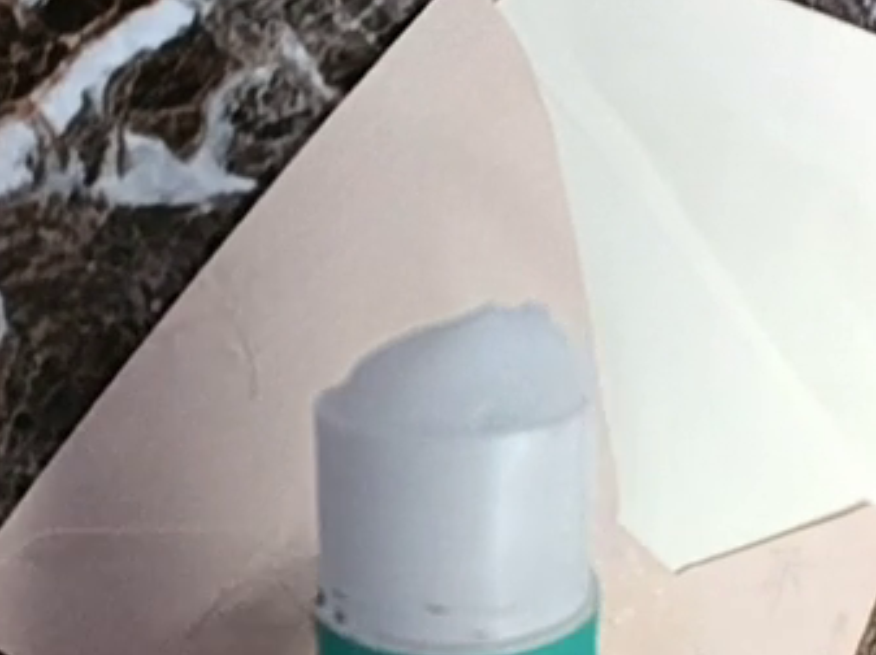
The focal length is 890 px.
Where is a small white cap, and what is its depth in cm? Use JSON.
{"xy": [456, 432], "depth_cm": 5.8}
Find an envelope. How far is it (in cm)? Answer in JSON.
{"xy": [658, 152], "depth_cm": 14.4}
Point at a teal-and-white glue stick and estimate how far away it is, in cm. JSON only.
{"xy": [456, 601], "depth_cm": 5.7}
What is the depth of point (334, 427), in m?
0.06
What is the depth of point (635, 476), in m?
0.14
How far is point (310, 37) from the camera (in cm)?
11.8
